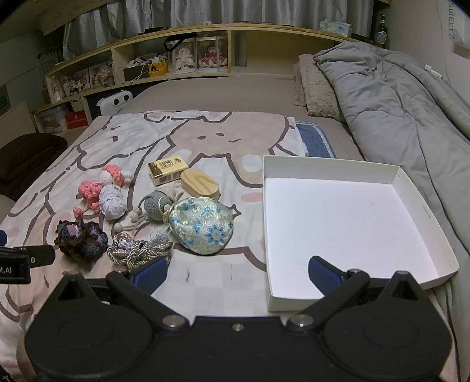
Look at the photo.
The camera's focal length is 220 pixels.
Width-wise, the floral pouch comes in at 95 mm.
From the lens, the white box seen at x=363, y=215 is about 350 mm away.
